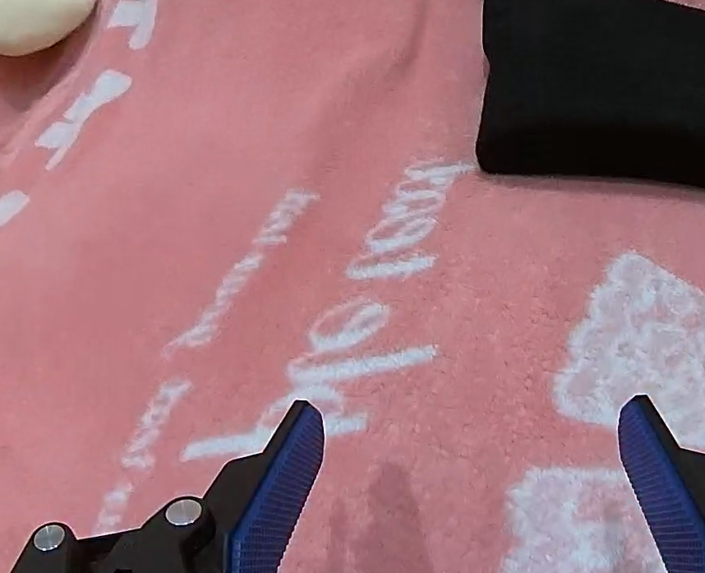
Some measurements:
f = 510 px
Question: Tell me: pixel (315, 538) or pixel (361, 380), which is nearer the camera? Use a full sentence.
Answer: In the comparison between pixel (315, 538) and pixel (361, 380), the closer to the camera is pixel (315, 538).

Question: Along the viewing direction, how far away is pixel (72, 502)? Use a full sentence.
Answer: From where the picture was taken, pixel (72, 502) is about 17.0 cm away.

Question: What's the depth to the pink blanket seen at (182, 186)? Use a full sentence.
Answer: The camera is separated from the pink blanket seen at (182, 186) by 30.2 cm.

Question: Pixel (410, 451) or pixel (132, 349), farther from camera? Use a full sentence.
Answer: Of the pair pixel (410, 451) and pixel (132, 349), the one farther out is pixel (132, 349).

Question: Which of these two is further from the camera: pixel (373, 201), pixel (278, 499)? Use a full sentence.
Answer: Between pixel (373, 201) and pixel (278, 499), the more distant from the lens is pixel (373, 201).

